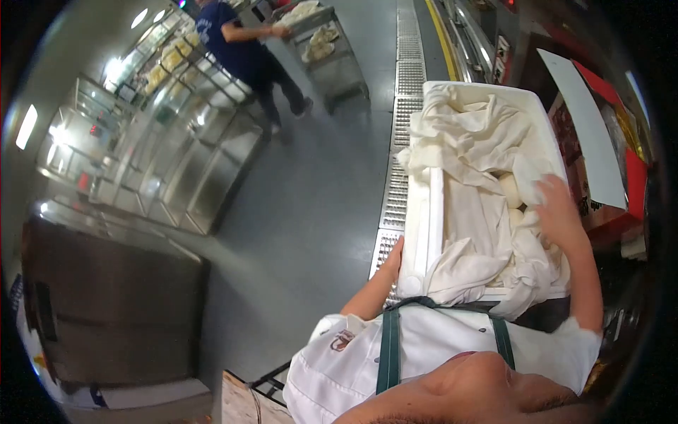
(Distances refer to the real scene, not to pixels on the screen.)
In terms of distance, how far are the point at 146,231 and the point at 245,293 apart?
1.404m

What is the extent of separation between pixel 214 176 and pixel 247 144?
17.02 inches

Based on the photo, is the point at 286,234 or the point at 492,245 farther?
the point at 286,234

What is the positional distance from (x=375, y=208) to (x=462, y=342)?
1231mm

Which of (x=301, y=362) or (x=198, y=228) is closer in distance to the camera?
(x=301, y=362)

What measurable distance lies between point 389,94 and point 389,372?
1885 mm

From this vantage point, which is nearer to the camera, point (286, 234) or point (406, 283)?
point (406, 283)

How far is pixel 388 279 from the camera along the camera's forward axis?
511 millimetres

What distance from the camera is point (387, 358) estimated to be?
0.668 feet

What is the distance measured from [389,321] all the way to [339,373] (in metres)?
0.112

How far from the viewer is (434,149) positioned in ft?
1.255

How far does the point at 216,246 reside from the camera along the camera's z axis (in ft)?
5.498

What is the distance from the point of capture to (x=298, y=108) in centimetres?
170.9

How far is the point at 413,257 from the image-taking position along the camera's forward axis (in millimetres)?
530

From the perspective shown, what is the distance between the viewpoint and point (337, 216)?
4.740 ft

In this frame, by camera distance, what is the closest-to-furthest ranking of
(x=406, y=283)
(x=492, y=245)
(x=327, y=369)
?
(x=327, y=369)
(x=492, y=245)
(x=406, y=283)

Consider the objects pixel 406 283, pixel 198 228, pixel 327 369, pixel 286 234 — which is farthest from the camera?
pixel 198 228

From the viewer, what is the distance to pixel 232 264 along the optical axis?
5.399ft

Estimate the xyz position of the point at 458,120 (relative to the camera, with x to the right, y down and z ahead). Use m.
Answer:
(0.287, -0.217, 0.389)

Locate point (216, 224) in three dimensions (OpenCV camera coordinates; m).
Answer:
(-0.972, 0.065, 1.686)

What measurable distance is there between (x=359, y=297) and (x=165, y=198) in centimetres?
205.7

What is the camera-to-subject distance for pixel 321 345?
0.262 meters

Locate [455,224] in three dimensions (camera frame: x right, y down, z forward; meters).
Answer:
(0.247, 0.014, 0.379)
